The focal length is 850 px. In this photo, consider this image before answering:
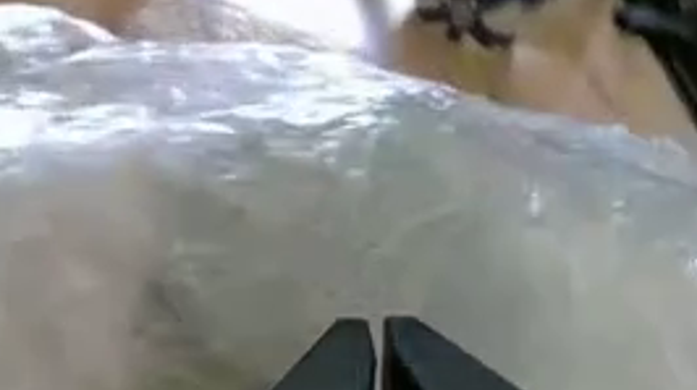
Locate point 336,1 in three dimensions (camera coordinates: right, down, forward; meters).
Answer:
(-0.008, -0.109, 0.484)

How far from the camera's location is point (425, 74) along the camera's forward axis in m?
0.452

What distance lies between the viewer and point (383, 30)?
18.74 inches

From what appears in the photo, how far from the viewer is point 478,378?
85 millimetres

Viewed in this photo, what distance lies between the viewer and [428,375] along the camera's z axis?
3.36 inches

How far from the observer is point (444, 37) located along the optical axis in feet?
1.600

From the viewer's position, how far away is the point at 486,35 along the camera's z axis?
478 mm

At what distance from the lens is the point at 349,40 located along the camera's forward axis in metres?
0.455

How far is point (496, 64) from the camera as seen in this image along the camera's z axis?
485 mm

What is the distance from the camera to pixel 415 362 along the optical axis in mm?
89
